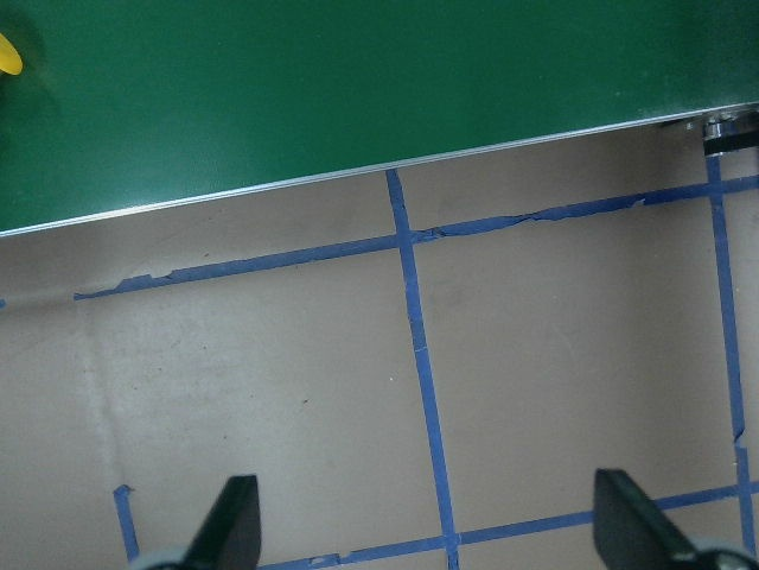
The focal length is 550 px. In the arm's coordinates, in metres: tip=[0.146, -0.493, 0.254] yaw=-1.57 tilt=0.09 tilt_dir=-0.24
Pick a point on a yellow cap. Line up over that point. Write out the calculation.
Yellow cap: pixel (12, 64)
Going straight down, the gripper lands at: (391, 351)
Gap right in the image ≈ -0.225 m
Gap up in the image ≈ 0.189 m
Image right, in the arm's axes = (cos(yaw), sin(yaw)) = (cos(-1.57), sin(-1.57)) = (0.001, -1.000)
Image up, in the arm's axes = (-sin(yaw), cos(yaw)) = (1.000, 0.001)
Move = gap right * image right + gap up * image up = -0.225 * (0.001, -1.000) + 0.189 * (1.000, 0.001) = (0.189, 0.225) m
Goal = tip + move = (0.146, -0.493) + (0.189, 0.225) = (0.335, -0.268) m
Length of the move = sqrt(0.189^2 + 0.225^2) = 0.294 m
Lined up before the move (within 0.02 m)? 0.294 >= 0.02, so no
